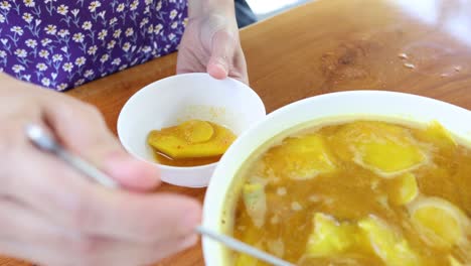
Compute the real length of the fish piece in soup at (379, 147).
0.060 m
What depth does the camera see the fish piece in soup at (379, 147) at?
0.465 m
